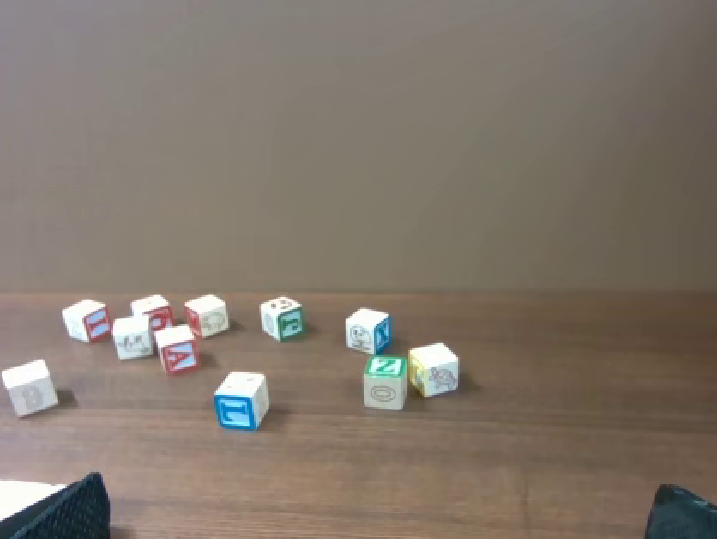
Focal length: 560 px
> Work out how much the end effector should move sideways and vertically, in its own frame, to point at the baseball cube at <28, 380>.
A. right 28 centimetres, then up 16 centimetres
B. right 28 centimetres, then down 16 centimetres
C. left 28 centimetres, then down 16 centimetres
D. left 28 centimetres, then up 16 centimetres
C
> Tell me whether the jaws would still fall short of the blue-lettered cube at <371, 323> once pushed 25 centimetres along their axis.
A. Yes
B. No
A
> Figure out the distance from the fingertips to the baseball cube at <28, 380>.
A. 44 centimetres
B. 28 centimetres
A
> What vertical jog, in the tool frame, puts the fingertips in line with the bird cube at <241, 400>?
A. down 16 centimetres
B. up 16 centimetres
A
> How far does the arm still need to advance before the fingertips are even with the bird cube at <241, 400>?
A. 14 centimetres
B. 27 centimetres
B
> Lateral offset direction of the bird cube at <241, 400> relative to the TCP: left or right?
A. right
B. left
B
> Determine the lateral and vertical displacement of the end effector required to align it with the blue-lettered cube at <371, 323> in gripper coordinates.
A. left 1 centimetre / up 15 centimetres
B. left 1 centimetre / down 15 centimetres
B
